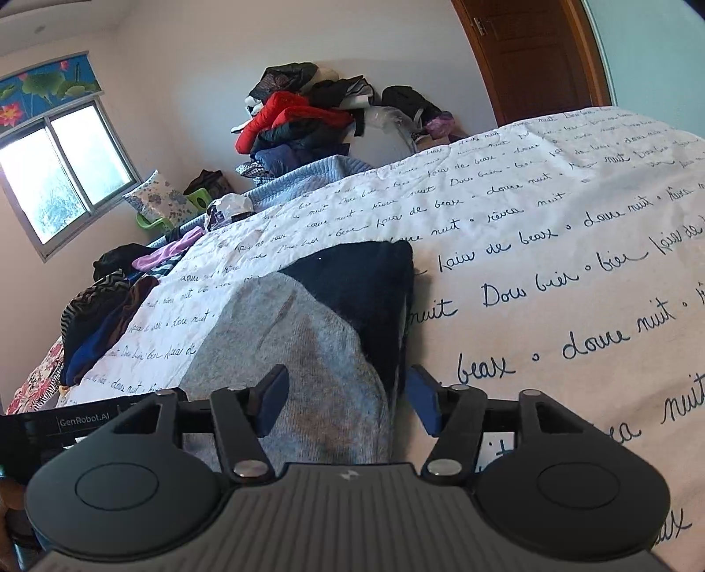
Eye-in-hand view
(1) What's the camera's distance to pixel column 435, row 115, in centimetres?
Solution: 188.2 centimetres
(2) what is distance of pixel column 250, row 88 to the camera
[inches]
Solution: 86.1 inches
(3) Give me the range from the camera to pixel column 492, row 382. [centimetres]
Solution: 18.8 centimetres
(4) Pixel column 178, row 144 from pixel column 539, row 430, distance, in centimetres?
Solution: 333.0 centimetres
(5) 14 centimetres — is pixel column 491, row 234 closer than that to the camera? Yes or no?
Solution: no
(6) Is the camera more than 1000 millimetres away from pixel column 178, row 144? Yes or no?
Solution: yes
